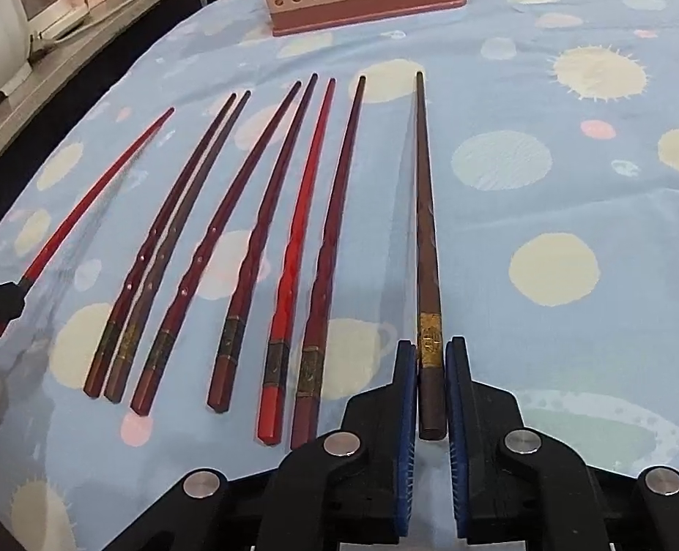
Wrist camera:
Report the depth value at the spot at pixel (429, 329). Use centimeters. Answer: about 13.4 cm
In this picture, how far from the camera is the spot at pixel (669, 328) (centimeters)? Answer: about 13.1 cm
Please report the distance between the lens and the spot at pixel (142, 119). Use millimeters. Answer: about 364 mm
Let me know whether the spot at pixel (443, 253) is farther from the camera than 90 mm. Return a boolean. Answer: true
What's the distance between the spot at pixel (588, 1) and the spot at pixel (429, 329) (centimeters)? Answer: about 35.3 cm
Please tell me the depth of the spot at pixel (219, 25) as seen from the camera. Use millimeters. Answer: about 477 mm
